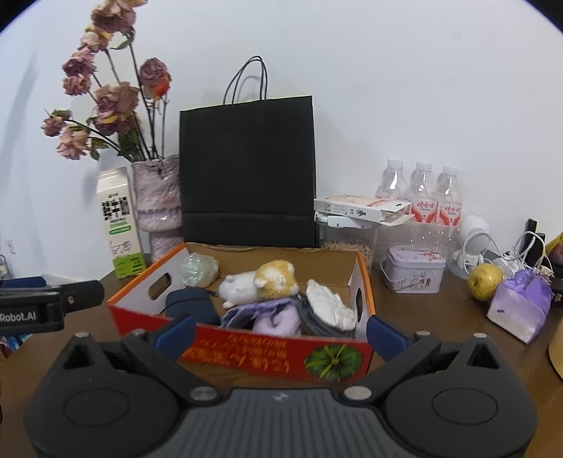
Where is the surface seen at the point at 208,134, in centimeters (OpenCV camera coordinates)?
(-12.8, -16.9, 43.0)

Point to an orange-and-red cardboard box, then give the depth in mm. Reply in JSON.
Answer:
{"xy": [246, 347], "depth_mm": 244}

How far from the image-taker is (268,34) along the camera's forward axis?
0.45m

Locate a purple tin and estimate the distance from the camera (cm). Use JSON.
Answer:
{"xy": [414, 270], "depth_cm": 40.2}

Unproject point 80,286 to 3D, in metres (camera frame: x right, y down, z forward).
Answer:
(-0.137, 0.035, 0.137)

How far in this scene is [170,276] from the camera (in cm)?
41.7

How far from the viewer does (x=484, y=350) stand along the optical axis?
0.06 m

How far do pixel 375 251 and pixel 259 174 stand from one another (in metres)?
0.26

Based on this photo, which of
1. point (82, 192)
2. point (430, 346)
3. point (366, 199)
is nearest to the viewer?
point (430, 346)

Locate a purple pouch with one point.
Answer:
(521, 305)

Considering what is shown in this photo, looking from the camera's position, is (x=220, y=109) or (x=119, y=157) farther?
(x=119, y=157)

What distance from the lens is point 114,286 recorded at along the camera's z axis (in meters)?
0.46

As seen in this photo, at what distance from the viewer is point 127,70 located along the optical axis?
1.681 ft

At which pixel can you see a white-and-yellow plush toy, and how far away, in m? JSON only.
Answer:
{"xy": [264, 282], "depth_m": 0.323}

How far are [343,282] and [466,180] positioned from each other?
1.163 ft

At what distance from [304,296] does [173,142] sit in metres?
0.46

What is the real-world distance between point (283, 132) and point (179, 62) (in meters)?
0.35

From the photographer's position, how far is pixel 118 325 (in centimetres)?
28.0

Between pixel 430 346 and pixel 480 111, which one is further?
pixel 480 111

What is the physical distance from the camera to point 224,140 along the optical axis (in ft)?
1.40

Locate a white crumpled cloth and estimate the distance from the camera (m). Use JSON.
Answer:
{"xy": [329, 307], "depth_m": 0.309}

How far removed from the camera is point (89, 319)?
1.129 feet

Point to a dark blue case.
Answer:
[190, 307]
